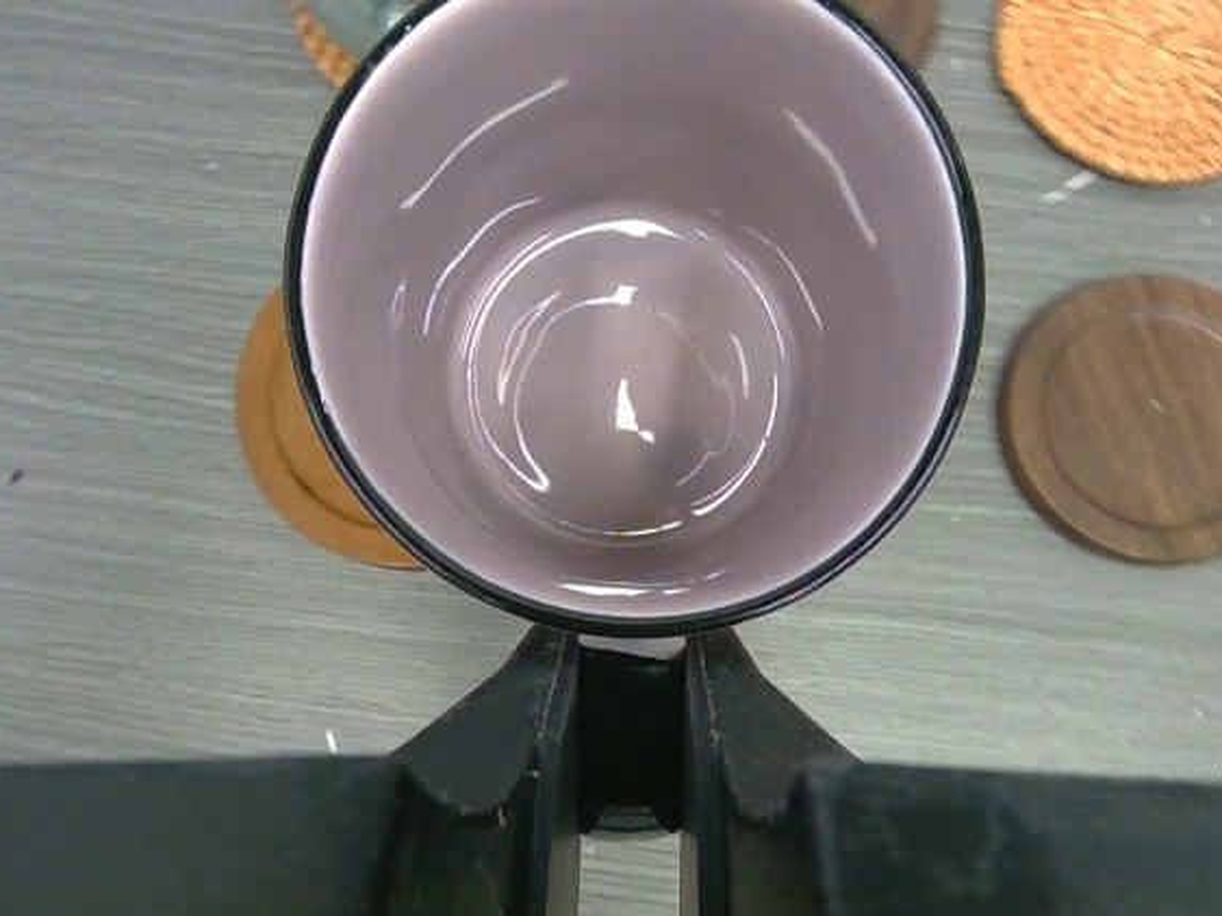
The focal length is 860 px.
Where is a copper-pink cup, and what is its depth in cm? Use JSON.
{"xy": [634, 259], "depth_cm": 14.1}
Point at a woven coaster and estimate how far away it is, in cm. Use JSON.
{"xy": [1162, 92], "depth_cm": 27.0}
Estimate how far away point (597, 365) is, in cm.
14.2
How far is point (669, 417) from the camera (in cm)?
14.3
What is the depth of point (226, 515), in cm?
26.2
